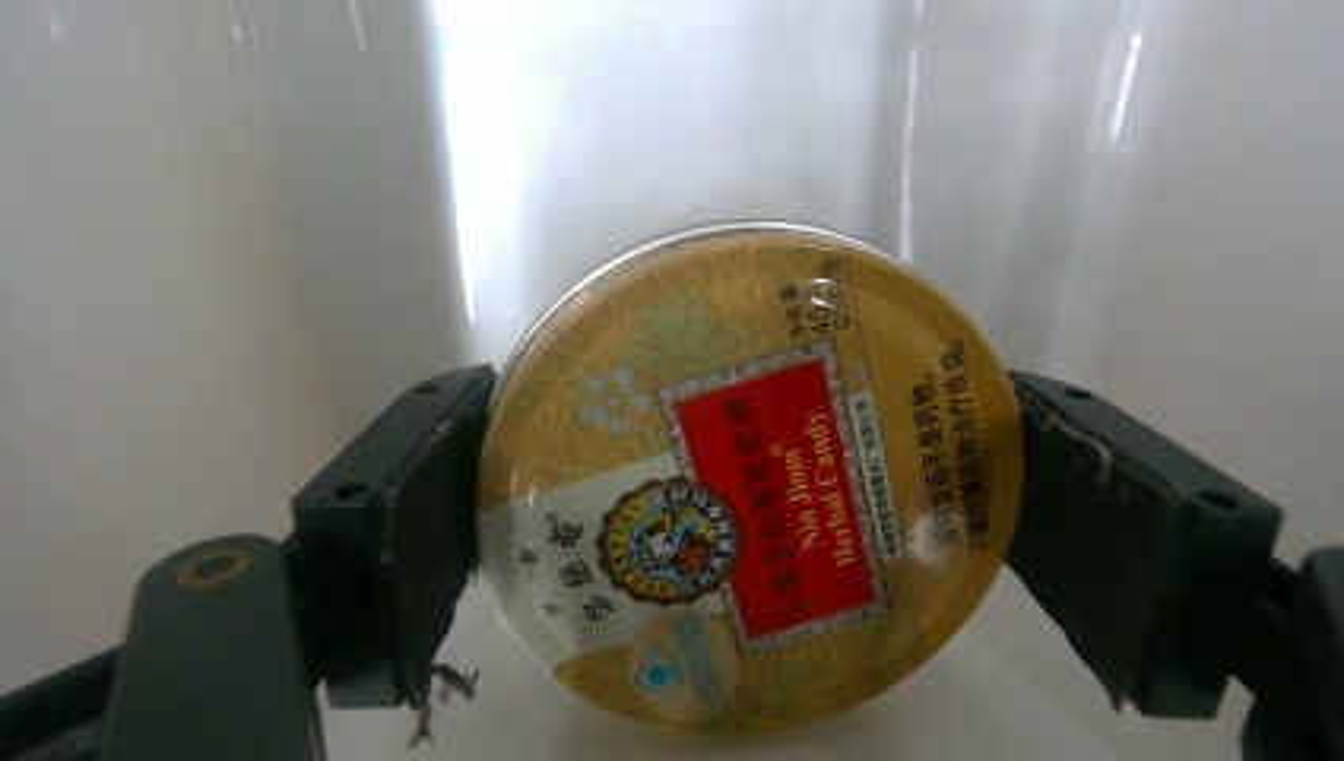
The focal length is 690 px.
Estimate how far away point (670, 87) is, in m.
0.12
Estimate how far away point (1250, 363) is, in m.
0.15
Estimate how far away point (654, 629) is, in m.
0.09
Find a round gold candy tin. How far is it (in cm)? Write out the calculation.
Location: (752, 451)
Endpoints: (483, 478), (1022, 478)
Size in pixels = 1022 - 483 = 539 px
True size ≈ 6.8 cm
Distance from the camera = focal length * true size / size in pixels = 690 * 6.8 / 539 = 8.7 cm
